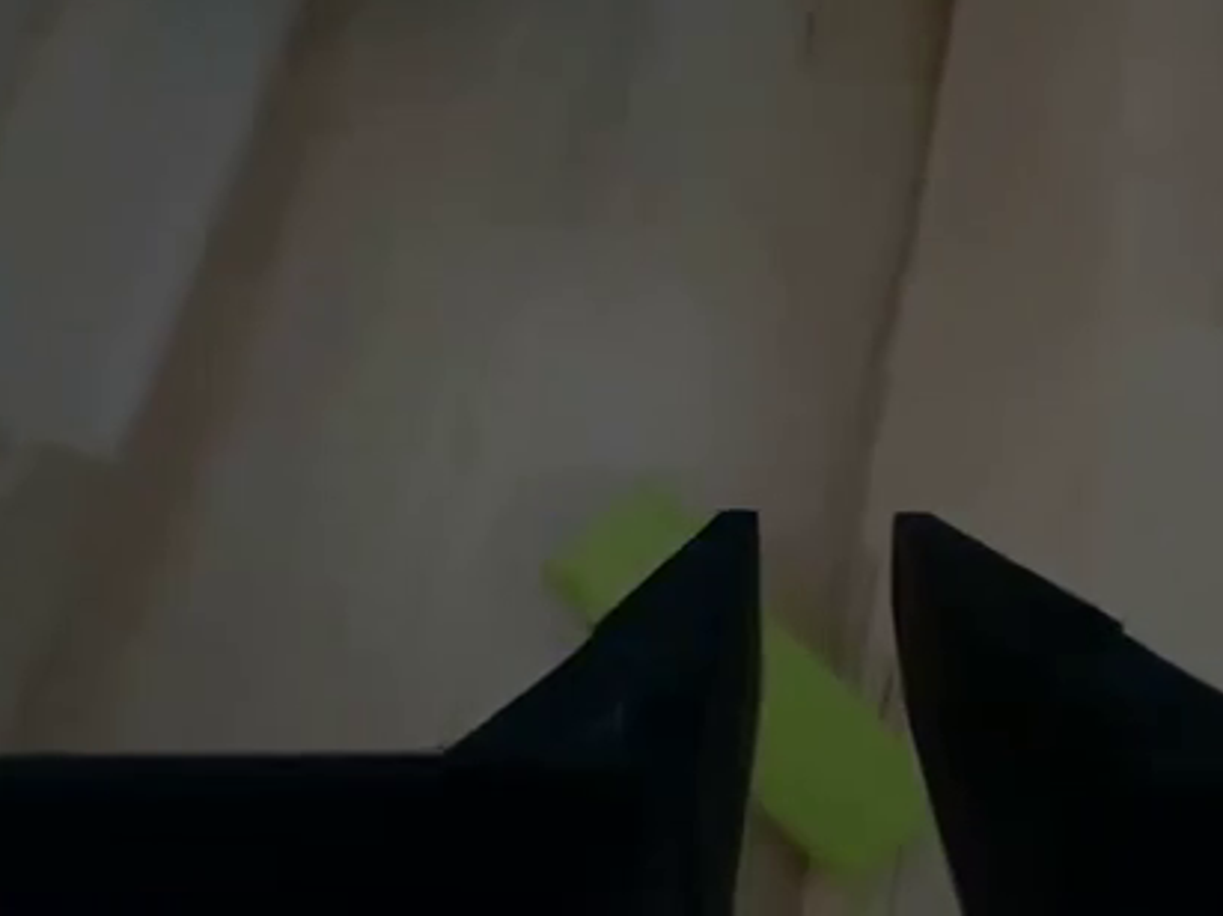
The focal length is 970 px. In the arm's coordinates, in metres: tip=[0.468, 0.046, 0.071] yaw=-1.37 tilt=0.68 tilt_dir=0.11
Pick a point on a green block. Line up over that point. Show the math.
Green block: pixel (837, 768)
Going straight down, the gripper lands at: (764, 613)
Offset right in the image ≈ 0.011 m
Offset up in the image ≈ -0.027 m
Image right, in the arm's axes = (cos(yaw), sin(yaw)) = (cos(-1.37), sin(-1.37)) = (0.199, -0.980)
Image up, in the arm's axes = (-sin(yaw), cos(yaw)) = (0.980, 0.199)
Move = offset right * image right + offset up * image up = 0.011 * (0.199, -0.980) + (-0.027) * (0.980, 0.199) = (-0.024, -0.016) m
Target = tip + move = (0.468, 0.046) + (-0.024, -0.016) = (0.444, 0.030) m
Distance to move = sqrt((-0.024)^2 + (-0.016)^2) = 0.029 m
Lined up before the move (within 0.02 m)? 0.029 >= 0.02, so no
